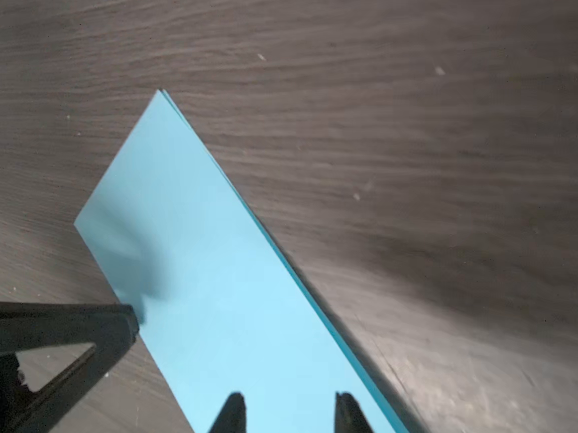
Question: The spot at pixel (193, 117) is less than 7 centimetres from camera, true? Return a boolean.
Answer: false

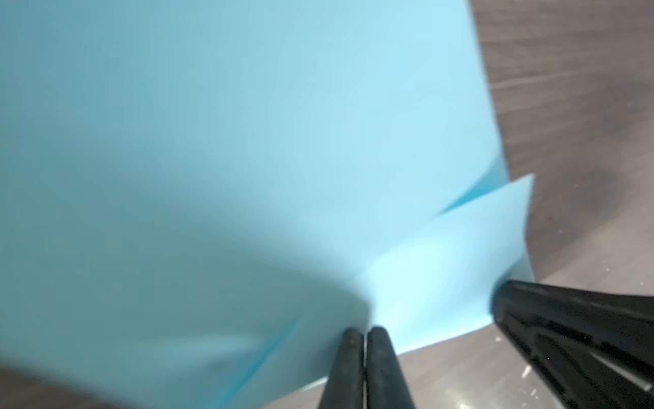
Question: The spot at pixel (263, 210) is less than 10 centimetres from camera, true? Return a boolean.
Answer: true

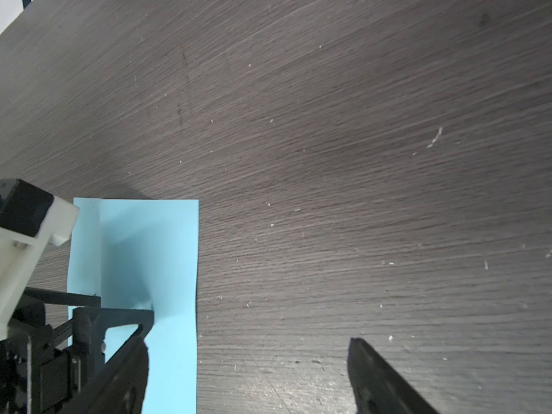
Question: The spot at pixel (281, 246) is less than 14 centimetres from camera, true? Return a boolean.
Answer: false

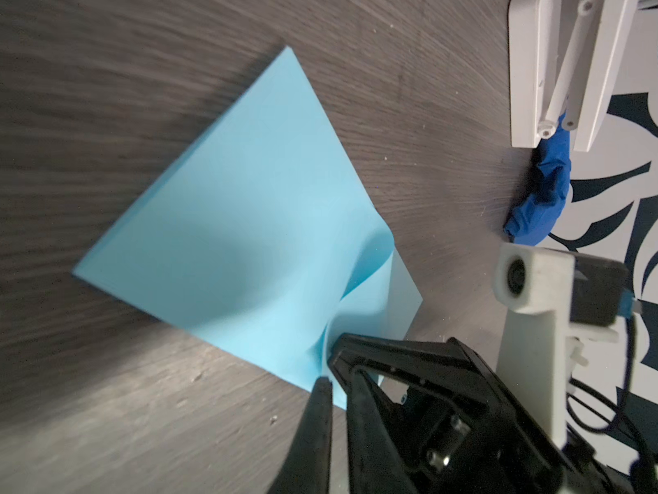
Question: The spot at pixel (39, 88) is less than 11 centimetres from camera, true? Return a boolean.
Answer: true

